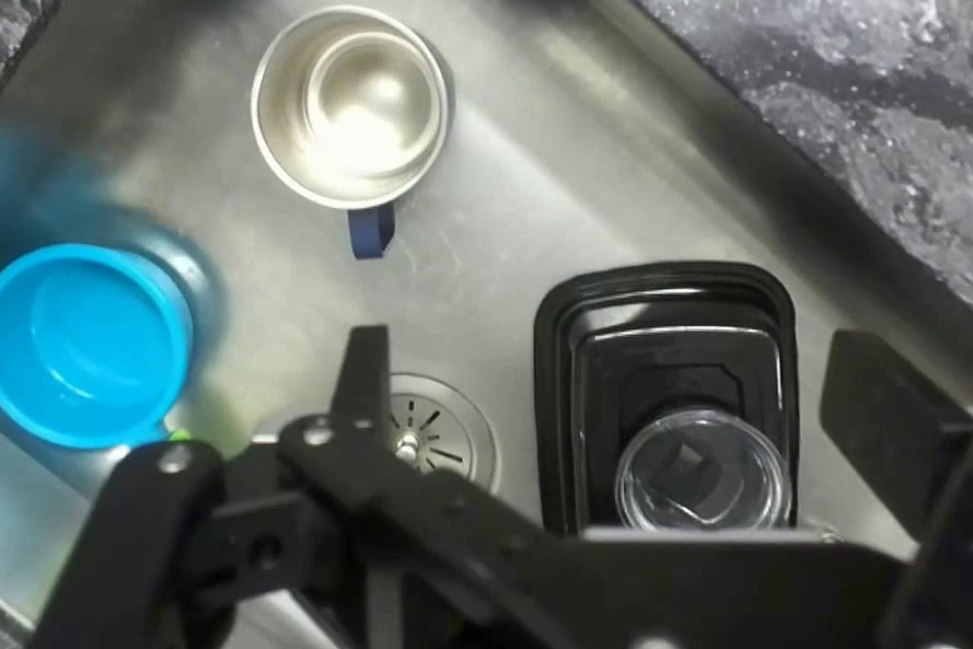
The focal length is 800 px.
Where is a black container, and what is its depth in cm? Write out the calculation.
Pixel: (665, 335)
Edge pixels: (536, 403), (796, 388)
Apparent span = √((796 - 536)² + (403 - 388)²) = 260 px
True span ≈ 14.4 cm
Distance from the camera = focal length × true span / apparent span = 800 × 14.4 / 260 = 44.3 cm
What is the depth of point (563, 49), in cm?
44.3
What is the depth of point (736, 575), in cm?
9.0
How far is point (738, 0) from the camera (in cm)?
30.5
